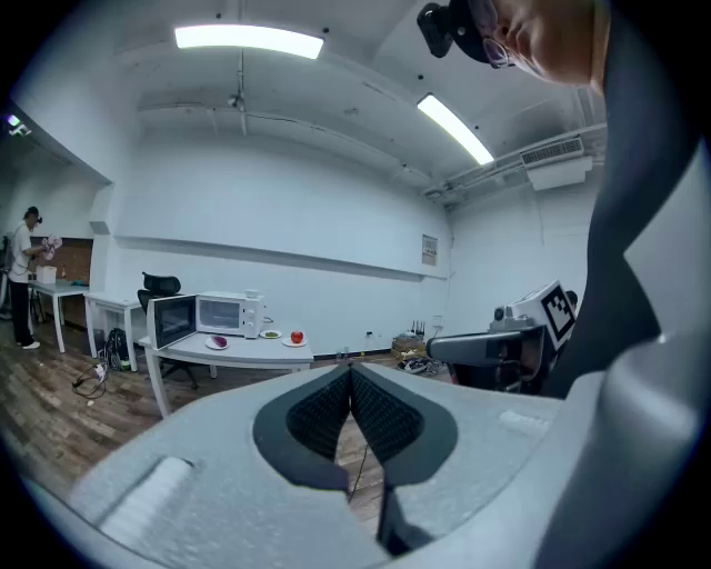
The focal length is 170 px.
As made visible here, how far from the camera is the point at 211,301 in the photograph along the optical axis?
0.92 meters

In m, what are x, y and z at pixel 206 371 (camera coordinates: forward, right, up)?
(1.436, -1.693, -1.037)

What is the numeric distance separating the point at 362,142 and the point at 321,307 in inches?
92.43

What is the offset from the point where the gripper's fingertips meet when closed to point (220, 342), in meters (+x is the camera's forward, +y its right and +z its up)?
(0.654, -0.742, -0.284)

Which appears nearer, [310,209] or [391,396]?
[391,396]

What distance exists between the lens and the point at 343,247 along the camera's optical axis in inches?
90.77

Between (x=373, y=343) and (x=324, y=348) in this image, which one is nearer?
(x=324, y=348)

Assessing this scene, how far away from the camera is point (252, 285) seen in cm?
193.9

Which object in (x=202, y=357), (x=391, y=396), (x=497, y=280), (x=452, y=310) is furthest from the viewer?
(x=452, y=310)

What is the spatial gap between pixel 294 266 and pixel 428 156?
2685 mm

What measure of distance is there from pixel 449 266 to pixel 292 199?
3280mm

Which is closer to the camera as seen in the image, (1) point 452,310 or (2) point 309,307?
(2) point 309,307

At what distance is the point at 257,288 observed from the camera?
196.3cm

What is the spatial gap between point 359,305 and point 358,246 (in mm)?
894

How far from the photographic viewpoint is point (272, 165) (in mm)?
1837

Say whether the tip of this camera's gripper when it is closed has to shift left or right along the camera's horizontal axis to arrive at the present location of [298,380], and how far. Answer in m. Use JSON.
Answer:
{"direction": "left", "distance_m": 0.039}

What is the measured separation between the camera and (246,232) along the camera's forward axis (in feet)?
5.82

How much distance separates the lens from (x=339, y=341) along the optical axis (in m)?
2.45

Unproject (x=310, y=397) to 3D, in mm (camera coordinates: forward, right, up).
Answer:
(69, -20, -54)

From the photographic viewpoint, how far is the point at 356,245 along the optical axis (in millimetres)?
2388

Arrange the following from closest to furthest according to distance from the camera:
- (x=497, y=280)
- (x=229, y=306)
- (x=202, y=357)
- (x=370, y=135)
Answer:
(x=202, y=357) → (x=229, y=306) → (x=370, y=135) → (x=497, y=280)

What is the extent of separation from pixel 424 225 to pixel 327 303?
2.35 m

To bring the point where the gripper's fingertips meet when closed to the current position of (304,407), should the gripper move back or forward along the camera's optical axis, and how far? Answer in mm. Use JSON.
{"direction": "back", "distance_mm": 47}

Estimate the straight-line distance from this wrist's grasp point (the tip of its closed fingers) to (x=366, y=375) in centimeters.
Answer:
1.6

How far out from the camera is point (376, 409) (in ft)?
0.25

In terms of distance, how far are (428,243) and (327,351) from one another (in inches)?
104.57

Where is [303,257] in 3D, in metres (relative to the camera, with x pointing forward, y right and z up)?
(2.198, -0.654, 0.340)
